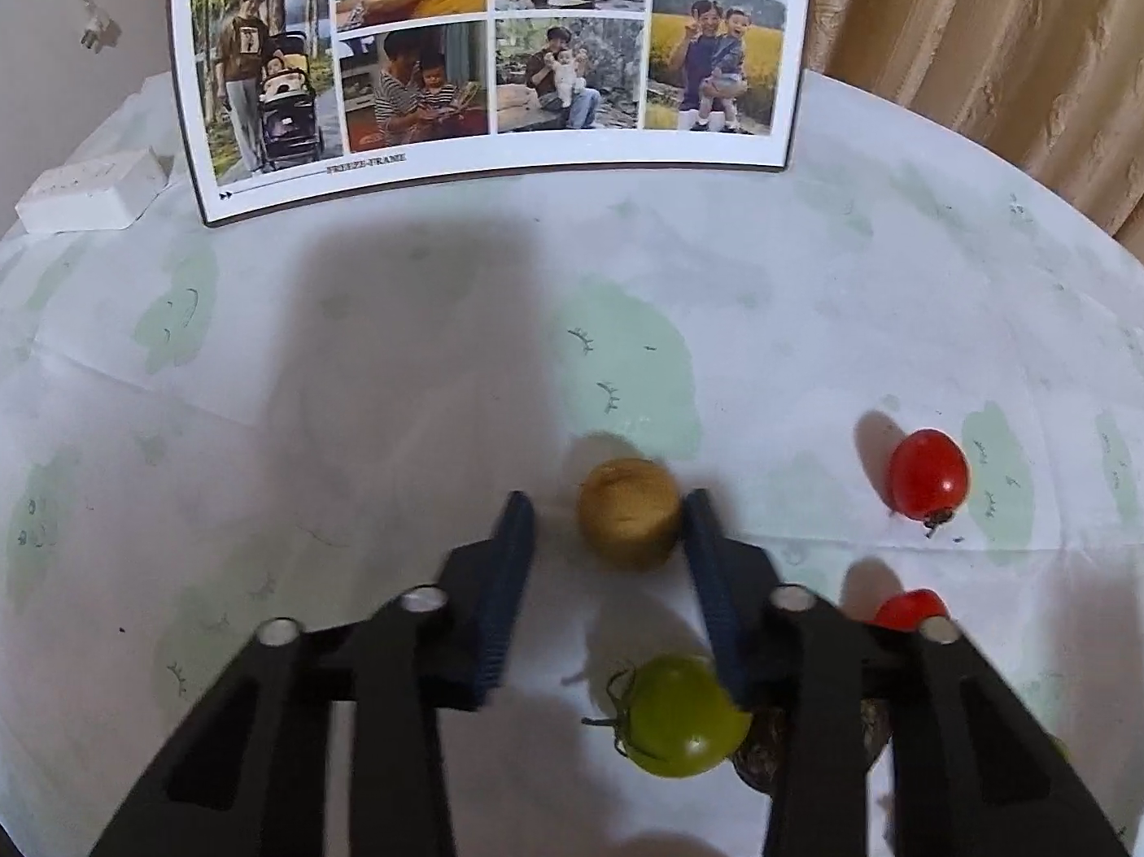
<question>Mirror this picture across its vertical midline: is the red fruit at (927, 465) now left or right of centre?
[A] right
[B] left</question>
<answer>B</answer>
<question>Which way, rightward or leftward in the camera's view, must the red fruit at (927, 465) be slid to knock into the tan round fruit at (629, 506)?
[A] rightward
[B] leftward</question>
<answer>B</answer>
